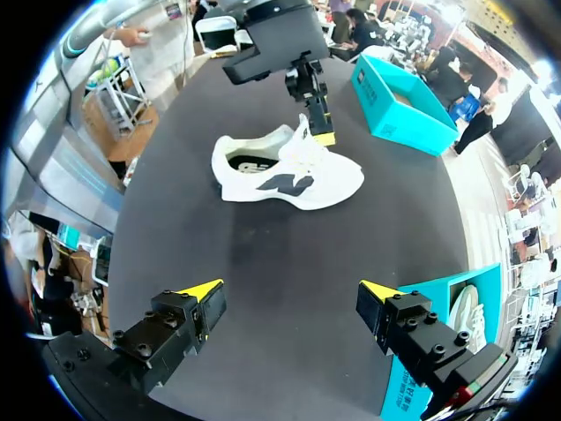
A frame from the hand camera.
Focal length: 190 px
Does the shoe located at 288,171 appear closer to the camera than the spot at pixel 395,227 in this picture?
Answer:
yes
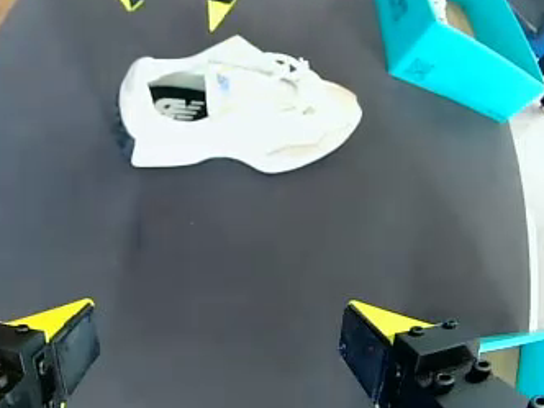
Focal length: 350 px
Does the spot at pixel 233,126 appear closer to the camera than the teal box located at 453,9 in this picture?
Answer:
yes
